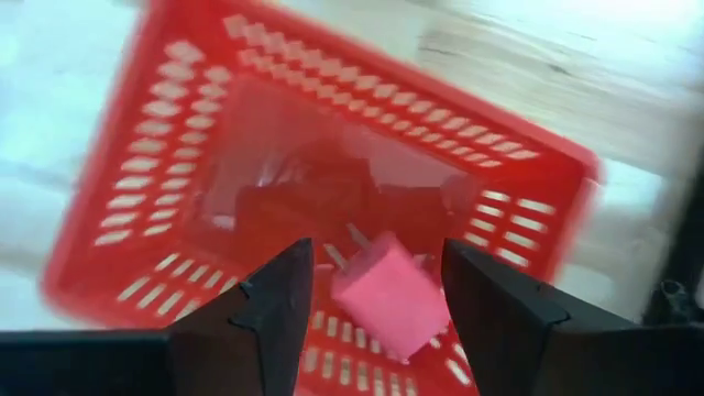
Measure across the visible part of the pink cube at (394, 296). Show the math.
Real size ~ 3.3 cm
Endpoints: (361, 326), (424, 271)
Size in the image = sqrt((424 - 361)**2 + (326 - 271)**2) = 84 px
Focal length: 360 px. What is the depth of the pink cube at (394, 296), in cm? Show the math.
Depth = focal length * real size / size in the image = 360 * 3.3 / 84 = 14.1 cm
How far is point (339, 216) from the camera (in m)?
0.169
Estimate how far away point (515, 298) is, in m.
0.069
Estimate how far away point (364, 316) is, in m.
0.139
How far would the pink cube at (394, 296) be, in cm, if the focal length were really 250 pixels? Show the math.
Depth = focal length * real size / size in the image = 250 * 3.3 / 84 = 9.8 cm
